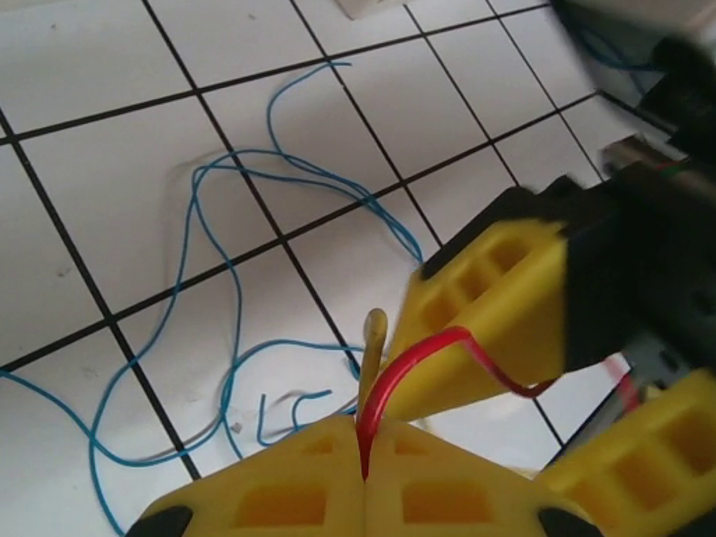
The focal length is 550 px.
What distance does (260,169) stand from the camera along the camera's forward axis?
0.32 metres

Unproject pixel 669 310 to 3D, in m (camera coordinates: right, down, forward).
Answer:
(0.080, 0.011, 0.142)

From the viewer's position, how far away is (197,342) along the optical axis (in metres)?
0.27

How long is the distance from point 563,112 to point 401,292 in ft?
0.85

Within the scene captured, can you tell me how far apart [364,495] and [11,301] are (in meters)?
0.23

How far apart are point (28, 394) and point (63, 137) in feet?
0.41

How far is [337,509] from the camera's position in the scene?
2.57 inches

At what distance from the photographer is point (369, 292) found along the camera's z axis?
0.33 metres

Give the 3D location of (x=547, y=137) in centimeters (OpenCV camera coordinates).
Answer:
(15.9, -11.0, 45.8)

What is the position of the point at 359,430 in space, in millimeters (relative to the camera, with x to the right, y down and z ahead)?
(0, 25, 86)

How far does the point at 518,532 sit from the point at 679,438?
60mm

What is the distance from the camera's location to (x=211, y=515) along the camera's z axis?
64 millimetres

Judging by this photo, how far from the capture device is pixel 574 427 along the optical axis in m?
0.37

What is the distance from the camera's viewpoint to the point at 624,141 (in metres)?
0.16

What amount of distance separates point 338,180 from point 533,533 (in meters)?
0.29

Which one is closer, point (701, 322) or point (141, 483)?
point (701, 322)

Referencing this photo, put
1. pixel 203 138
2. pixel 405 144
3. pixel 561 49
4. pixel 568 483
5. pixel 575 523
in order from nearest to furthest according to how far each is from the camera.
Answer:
pixel 575 523 < pixel 568 483 < pixel 203 138 < pixel 405 144 < pixel 561 49

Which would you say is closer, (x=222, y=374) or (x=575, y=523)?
(x=575, y=523)

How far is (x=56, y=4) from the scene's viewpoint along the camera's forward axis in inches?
11.36

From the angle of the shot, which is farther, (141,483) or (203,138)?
(203,138)

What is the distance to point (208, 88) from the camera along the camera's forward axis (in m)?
0.32

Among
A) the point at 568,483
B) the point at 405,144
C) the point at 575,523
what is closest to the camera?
the point at 575,523
